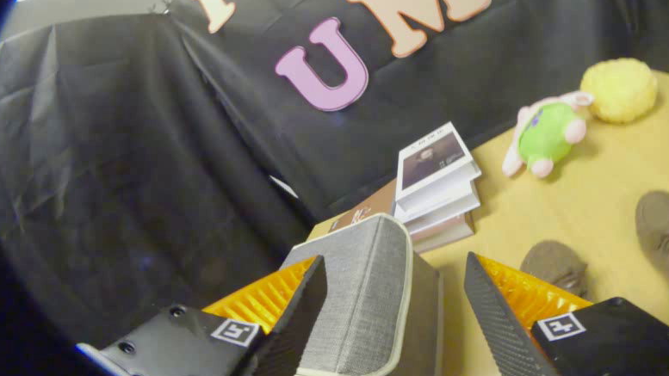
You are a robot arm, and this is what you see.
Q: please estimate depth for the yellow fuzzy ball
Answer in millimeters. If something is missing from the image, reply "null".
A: 284mm.
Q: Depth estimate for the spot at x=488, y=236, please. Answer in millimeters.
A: 427mm.
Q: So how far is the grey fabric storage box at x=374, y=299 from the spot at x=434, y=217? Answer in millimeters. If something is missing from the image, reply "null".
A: 281mm.
